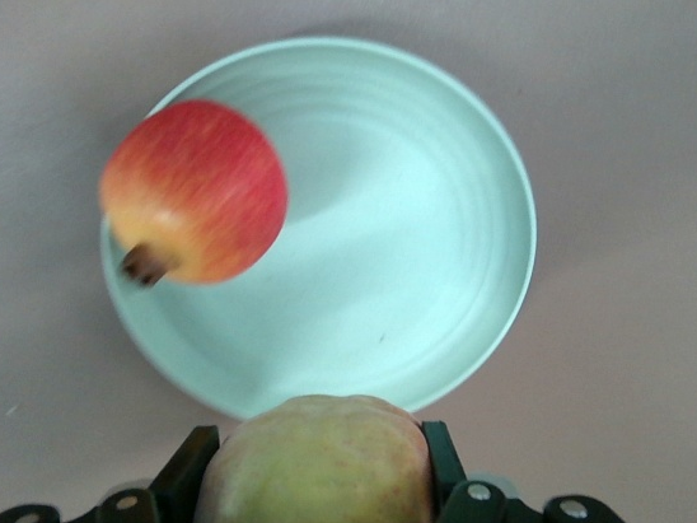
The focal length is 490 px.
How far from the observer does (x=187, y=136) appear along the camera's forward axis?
0.638ft

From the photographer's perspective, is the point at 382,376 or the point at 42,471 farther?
the point at 42,471

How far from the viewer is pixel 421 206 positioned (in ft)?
0.90

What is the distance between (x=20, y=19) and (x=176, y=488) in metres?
0.23

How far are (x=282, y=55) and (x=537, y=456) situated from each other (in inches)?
13.06

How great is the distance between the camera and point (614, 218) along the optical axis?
0.935 ft

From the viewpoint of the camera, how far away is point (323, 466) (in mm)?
117

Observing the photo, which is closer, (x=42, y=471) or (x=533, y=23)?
(x=533, y=23)

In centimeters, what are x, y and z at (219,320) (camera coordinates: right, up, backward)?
(-7.7, -3.5, -29.5)

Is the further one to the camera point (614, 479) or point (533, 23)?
point (614, 479)

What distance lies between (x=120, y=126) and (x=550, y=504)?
248 mm

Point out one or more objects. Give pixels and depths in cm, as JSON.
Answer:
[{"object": "green plate", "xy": [425, 276], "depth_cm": 29.2}]

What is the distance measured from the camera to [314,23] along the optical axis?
233mm

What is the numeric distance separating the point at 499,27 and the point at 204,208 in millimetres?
165

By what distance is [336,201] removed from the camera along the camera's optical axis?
270 millimetres

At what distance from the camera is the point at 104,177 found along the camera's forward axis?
0.647 feet

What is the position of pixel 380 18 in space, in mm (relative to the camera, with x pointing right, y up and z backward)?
(15, 115, -233)

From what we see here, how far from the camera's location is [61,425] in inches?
13.19
